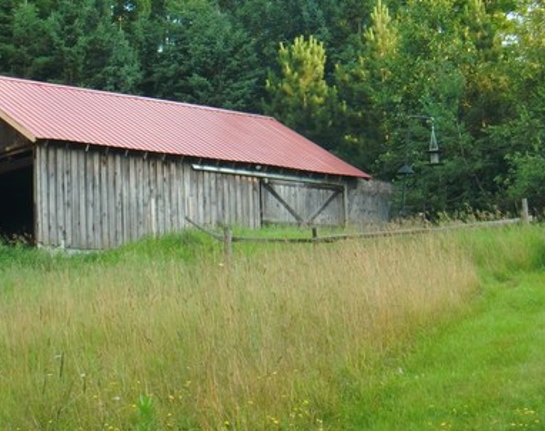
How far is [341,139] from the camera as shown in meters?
36.2

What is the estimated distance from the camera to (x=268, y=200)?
27.9 m

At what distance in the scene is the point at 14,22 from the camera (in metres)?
39.1

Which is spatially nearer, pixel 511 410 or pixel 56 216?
pixel 511 410

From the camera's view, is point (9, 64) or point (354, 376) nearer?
point (354, 376)

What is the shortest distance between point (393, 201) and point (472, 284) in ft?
61.6

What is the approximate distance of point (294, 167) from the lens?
28514 millimetres

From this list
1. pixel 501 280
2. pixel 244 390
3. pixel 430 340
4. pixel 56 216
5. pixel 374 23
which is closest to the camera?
pixel 244 390

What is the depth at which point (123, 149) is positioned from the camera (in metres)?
23.7

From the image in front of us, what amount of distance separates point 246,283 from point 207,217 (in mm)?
15253

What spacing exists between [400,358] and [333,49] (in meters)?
34.9

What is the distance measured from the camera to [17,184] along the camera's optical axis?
92.6 ft

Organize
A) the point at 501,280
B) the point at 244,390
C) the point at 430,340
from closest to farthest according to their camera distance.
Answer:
the point at 244,390 < the point at 430,340 < the point at 501,280

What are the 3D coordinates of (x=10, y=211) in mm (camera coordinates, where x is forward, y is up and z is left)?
(29010, 109, 7947)

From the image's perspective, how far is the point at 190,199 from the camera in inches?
1004

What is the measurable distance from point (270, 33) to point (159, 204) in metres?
21.5

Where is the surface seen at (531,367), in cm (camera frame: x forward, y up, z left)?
(889, -137, -234)

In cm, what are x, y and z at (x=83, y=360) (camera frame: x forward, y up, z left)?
(826, -123, 162)

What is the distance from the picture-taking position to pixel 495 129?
92.0 ft

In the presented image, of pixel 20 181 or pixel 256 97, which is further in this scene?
pixel 256 97

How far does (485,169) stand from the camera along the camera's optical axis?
1145 inches

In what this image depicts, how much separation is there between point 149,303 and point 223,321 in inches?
49.7

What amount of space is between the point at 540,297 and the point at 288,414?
670cm
